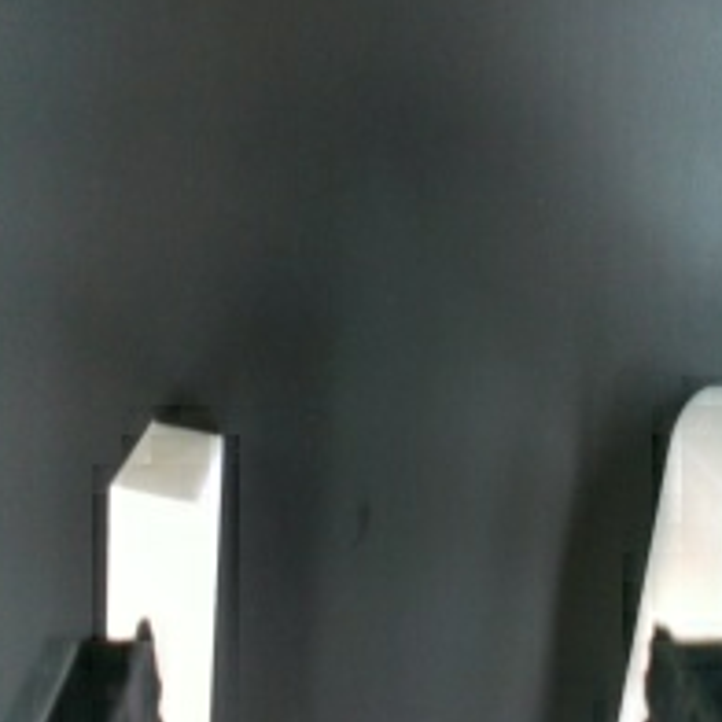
[request] How far into the scene is the spot at (462, 138), counting from the camera?
A) 24.9 cm B) 16.0 cm
[reply] B) 16.0 cm
[request] Checking: how far is the spot at (230, 104) from my camera right now?
A) 23.8 cm B) 15.9 cm
[reply] B) 15.9 cm
[request] Give an estimate of the distance between the spot at (204, 414) and the spot at (462, 138).
A) 5.8 cm B) 8.6 cm
[reply] B) 8.6 cm
[request] What's the depth of the spot at (418, 698) in this frame?
A) 27.1 cm B) 18.1 cm C) 12.1 cm
[reply] B) 18.1 cm
[request] Checking: how far is the spot at (687, 230) from my camera right now?
A) 9.2 cm B) 16.3 cm
[reply] B) 16.3 cm
[request] Tell me the distance from the viewpoint to the spot at (204, 414).
A) 28.0 cm B) 76.4 cm C) 46.3 cm D) 17.0 cm
[reply] D) 17.0 cm
[request] What depth would a depth sensor at the camera report for the spot at (639, 513)?
A) 7.0 cm B) 4.4 cm C) 17.4 cm D) 11.0 cm
[reply] C) 17.4 cm
